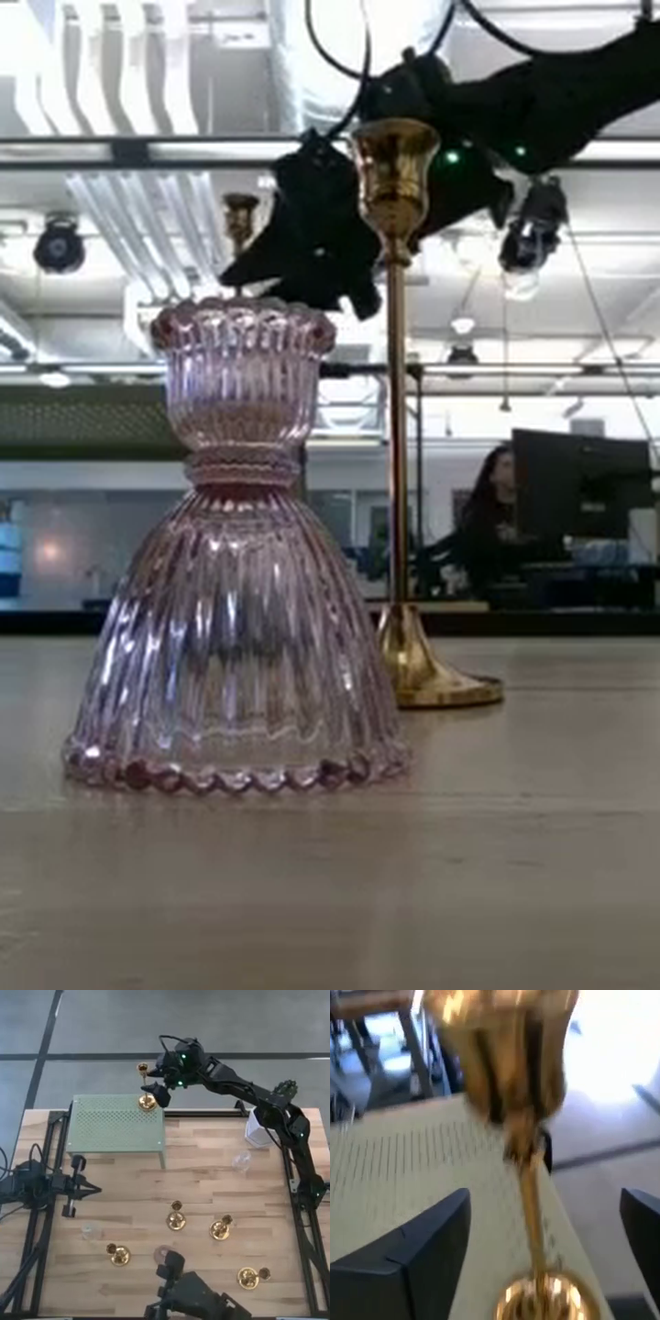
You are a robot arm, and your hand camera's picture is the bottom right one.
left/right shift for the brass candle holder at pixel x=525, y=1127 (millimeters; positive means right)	-10
